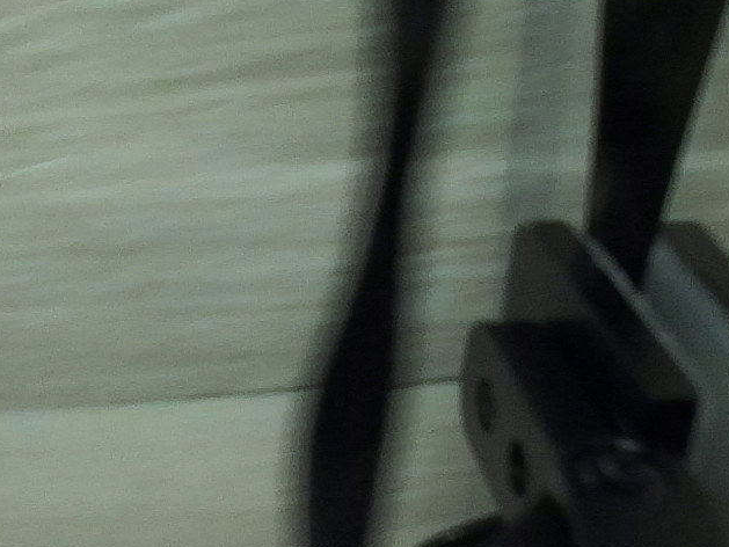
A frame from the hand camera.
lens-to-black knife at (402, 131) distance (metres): 0.220
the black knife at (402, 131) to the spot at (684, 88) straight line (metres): 0.075
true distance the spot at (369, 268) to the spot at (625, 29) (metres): 0.100
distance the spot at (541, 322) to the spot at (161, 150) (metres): 0.084
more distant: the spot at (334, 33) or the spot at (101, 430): spot at (101, 430)
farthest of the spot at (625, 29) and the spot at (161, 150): spot at (161, 150)
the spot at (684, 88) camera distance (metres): 0.151
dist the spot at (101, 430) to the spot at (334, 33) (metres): 0.102
